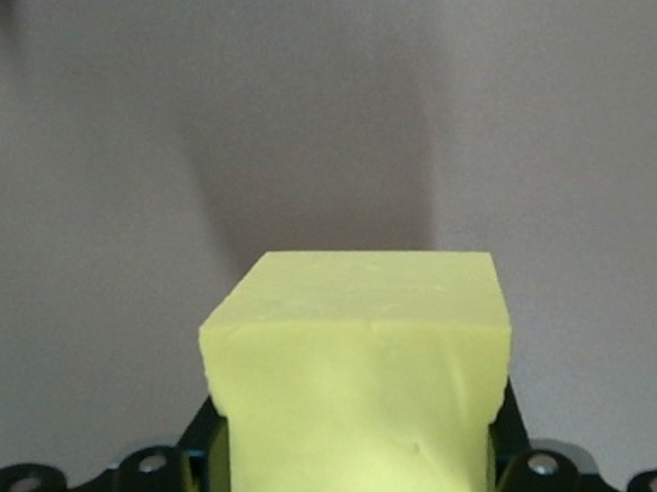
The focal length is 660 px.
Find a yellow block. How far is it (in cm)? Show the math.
Position in the image: (357, 366)
Edges: (227, 415), (494, 415)
Size in the image = 494 - 227 = 267 px
True size ≈ 5.4 cm
Distance = focal length * true size / size in the image = 660 * 5.4 / 267 = 13.3 cm
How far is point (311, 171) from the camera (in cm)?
23.0
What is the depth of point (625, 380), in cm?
25.0
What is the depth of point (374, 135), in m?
0.230
